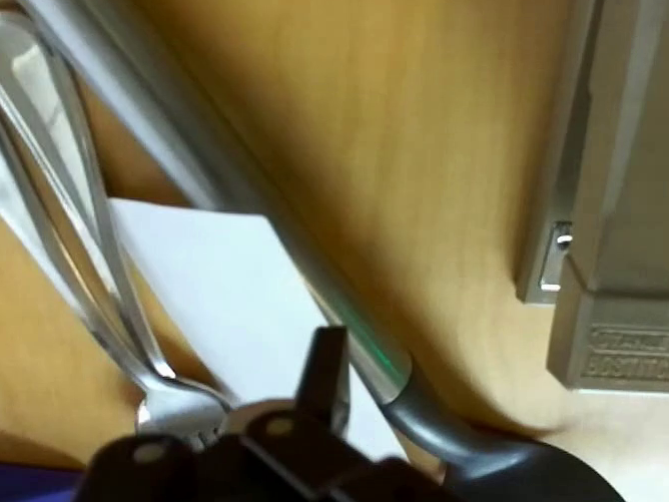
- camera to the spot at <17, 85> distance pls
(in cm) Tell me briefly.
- About 20.4 cm.
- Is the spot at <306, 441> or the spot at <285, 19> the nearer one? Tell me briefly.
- Looks like the spot at <306, 441>.
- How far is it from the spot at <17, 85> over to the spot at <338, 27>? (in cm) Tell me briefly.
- Close to 8.6 cm.
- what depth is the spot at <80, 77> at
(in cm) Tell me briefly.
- 20.3 cm from the camera.
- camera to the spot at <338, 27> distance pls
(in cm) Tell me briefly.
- 18.9 cm.
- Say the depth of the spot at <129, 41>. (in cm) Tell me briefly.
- Estimated at 17.8 cm.
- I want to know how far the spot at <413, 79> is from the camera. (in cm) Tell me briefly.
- 19.5 cm, roughly.
